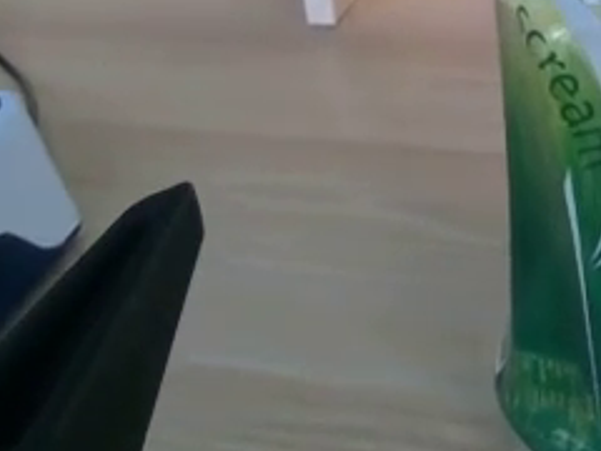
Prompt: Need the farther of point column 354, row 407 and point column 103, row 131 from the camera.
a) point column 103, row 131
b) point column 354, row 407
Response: a) point column 103, row 131

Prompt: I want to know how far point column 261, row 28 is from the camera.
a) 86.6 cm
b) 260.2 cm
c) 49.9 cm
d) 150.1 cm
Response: c) 49.9 cm

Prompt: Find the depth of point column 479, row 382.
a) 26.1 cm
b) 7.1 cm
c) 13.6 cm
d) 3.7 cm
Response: a) 26.1 cm

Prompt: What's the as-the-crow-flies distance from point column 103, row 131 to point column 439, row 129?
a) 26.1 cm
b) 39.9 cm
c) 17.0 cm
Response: c) 17.0 cm

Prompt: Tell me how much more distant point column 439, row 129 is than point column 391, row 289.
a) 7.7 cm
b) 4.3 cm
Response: a) 7.7 cm

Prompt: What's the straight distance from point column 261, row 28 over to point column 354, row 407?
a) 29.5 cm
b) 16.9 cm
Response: a) 29.5 cm

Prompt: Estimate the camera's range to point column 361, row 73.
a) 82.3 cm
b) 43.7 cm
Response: b) 43.7 cm

